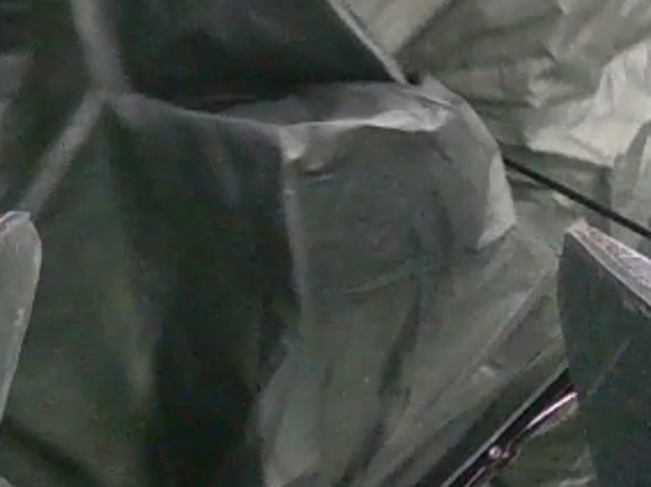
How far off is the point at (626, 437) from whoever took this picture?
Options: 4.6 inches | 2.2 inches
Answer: 4.6 inches
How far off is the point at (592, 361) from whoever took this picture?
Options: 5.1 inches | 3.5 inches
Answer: 5.1 inches
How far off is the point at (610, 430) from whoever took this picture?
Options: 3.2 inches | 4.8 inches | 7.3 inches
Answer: 4.8 inches
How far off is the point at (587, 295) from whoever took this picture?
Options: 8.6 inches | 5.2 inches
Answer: 5.2 inches
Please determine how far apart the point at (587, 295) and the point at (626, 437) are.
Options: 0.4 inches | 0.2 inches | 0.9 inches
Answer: 0.9 inches
